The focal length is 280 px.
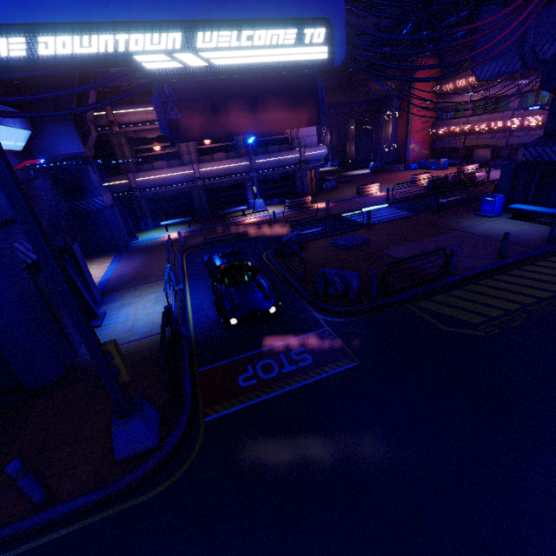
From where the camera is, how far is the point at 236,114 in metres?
4.28

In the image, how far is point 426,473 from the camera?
195 inches

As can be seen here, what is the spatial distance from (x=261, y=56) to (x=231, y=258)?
7.55m

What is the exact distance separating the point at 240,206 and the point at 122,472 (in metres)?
23.9

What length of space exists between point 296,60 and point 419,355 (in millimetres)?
7247

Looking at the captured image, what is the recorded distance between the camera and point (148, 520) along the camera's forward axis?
4.83m

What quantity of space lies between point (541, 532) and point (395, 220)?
16.3 metres

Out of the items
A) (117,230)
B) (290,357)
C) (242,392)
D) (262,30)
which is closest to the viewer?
(262,30)

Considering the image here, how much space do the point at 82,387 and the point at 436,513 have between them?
8.68 metres

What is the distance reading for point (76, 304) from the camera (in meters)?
4.62

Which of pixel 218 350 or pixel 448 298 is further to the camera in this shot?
pixel 448 298

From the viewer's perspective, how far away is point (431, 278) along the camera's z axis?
1076 cm

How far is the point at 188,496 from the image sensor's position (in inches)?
201

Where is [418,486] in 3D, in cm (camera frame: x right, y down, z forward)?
(242, 360, 479)

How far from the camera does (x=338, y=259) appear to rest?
1353cm

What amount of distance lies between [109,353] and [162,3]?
5.39m

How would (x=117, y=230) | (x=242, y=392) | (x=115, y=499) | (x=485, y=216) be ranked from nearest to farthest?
(x=115, y=499) < (x=242, y=392) < (x=485, y=216) < (x=117, y=230)

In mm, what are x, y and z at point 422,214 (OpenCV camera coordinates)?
(9658, -4264, 18562)

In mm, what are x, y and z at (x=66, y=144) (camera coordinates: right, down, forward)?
(-13233, -8342, 17391)

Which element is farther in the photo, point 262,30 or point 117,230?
point 117,230

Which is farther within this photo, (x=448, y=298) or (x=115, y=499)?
(x=448, y=298)

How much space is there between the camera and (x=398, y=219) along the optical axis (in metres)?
18.2

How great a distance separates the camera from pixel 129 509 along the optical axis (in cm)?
503
